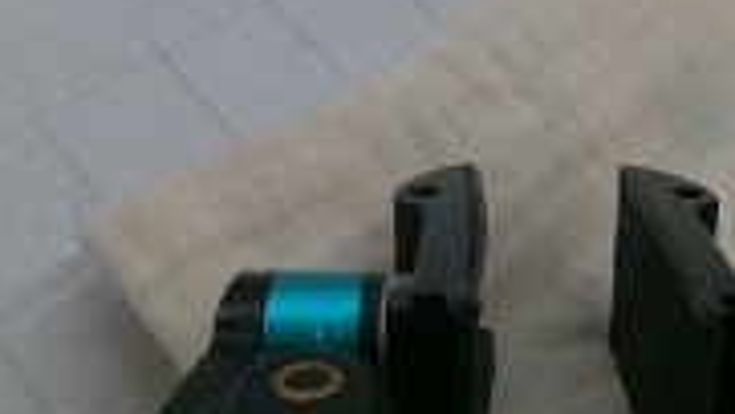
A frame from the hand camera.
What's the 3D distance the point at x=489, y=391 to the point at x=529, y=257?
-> 19 mm
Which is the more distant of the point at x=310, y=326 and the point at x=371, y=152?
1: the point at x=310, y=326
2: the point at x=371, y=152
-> 2
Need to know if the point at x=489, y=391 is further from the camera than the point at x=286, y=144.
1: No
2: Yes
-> 1
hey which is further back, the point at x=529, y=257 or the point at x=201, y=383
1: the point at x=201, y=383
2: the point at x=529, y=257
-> 2
